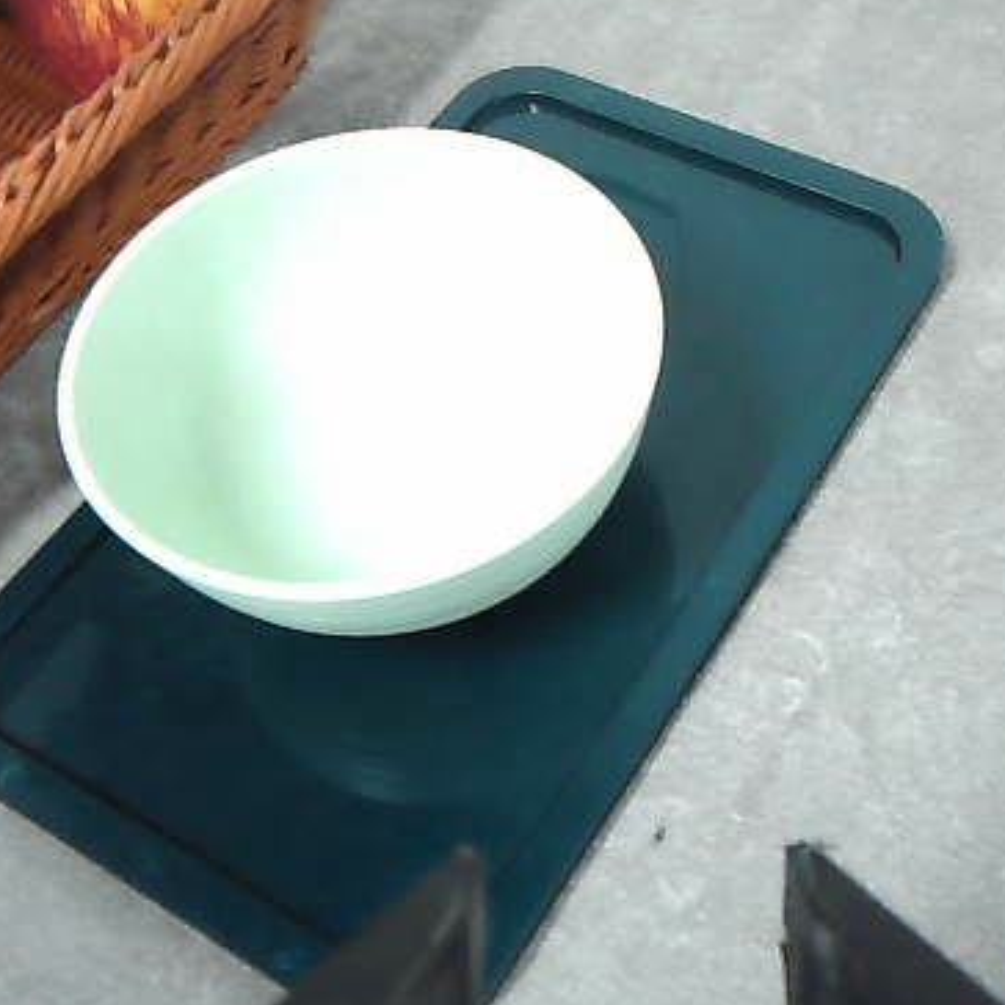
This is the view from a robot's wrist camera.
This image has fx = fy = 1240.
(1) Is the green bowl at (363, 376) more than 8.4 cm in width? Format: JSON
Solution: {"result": true}
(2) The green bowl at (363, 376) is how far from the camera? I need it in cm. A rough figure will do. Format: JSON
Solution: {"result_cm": 33}
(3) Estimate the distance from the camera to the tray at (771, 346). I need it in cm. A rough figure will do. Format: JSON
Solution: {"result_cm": 34}
